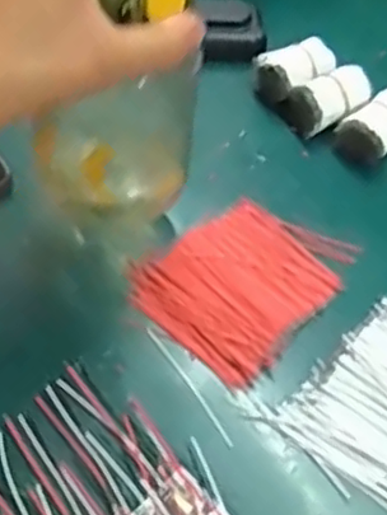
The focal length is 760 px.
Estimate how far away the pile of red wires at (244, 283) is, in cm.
46.0
